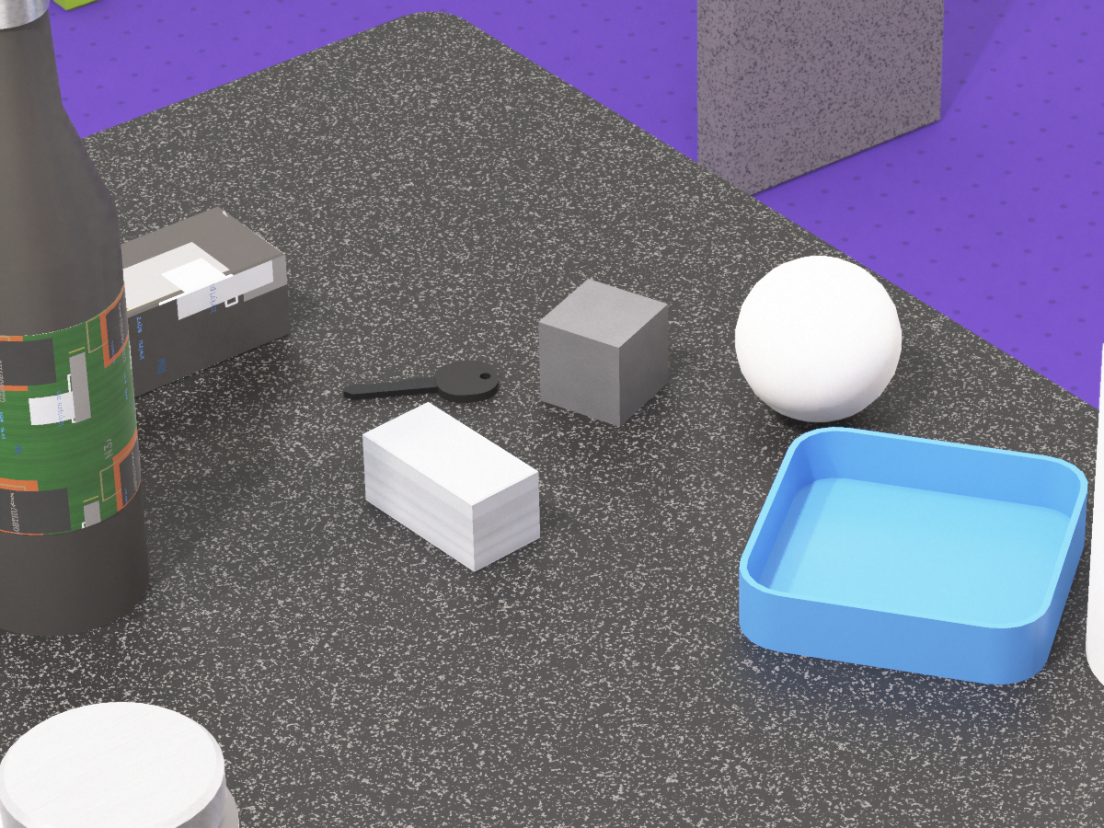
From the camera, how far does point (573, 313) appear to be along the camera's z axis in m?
1.517

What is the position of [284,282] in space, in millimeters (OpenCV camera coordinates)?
(-94, -46, 1556)

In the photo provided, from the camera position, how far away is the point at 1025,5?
3.026m

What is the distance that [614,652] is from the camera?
1409 mm

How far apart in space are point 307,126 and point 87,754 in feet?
1.813

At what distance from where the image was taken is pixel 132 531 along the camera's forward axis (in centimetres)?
142.1

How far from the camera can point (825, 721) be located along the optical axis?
137.6 cm

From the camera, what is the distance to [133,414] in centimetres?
140.8

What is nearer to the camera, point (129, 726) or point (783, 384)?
point (129, 726)

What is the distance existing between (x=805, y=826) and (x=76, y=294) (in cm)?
27.6

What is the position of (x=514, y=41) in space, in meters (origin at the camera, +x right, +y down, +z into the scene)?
(-0.025, -0.253, 2.998)

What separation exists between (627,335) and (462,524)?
0.346 ft

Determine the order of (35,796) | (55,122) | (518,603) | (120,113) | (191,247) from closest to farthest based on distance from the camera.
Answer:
1. (35,796)
2. (55,122)
3. (518,603)
4. (191,247)
5. (120,113)

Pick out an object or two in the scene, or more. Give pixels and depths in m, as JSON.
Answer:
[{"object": "ball", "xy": [818, 339], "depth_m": 1.479}, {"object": "tray", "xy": [914, 555], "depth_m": 1.444}]

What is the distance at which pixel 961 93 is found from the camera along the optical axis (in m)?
2.927

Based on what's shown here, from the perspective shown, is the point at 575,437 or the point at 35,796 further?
the point at 575,437

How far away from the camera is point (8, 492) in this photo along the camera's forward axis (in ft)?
4.567

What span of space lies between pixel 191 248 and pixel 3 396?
0.638 feet
